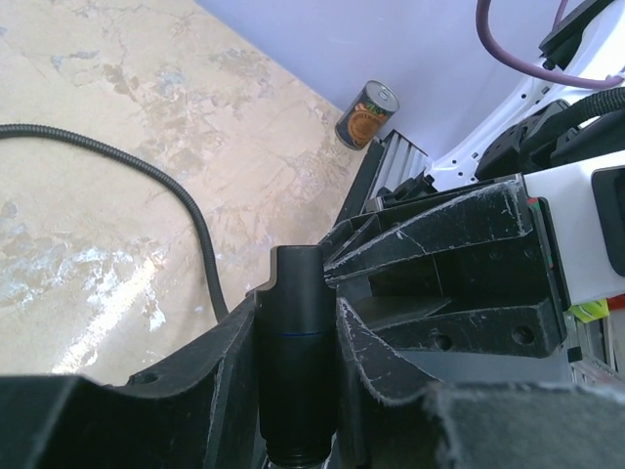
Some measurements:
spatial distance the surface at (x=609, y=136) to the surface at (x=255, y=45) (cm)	76.3
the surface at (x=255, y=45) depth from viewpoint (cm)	80.1
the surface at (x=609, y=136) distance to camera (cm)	18.7
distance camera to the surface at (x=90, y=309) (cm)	38.9
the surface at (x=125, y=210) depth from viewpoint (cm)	45.9
